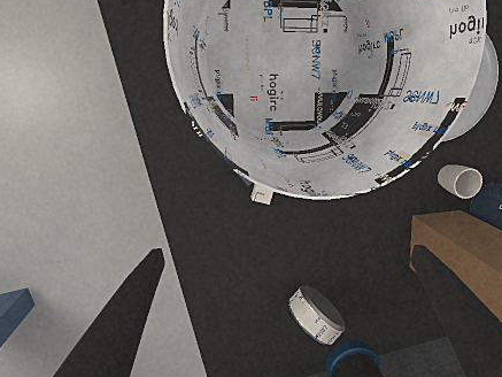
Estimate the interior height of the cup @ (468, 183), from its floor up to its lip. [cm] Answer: 4.1 centimetres.
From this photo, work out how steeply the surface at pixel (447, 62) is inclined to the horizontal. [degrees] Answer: 84 deg.
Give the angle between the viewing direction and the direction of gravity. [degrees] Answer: 18 deg.
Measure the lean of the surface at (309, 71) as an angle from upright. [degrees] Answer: 90 deg.
